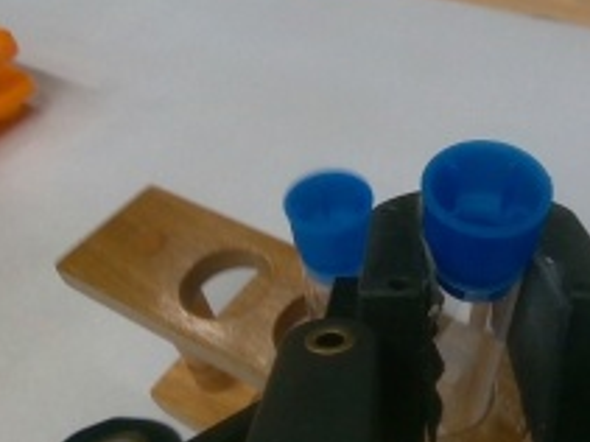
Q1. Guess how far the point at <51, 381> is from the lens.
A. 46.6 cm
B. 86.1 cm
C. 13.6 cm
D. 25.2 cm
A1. D

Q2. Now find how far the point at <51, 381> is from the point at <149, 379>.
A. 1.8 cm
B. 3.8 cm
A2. B

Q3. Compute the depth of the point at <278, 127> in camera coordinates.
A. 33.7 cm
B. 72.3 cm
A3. A

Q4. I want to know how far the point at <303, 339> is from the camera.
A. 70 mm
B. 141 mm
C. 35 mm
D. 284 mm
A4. A

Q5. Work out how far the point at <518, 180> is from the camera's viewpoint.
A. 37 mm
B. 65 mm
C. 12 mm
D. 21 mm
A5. B

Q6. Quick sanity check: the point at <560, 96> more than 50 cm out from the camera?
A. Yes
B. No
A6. B

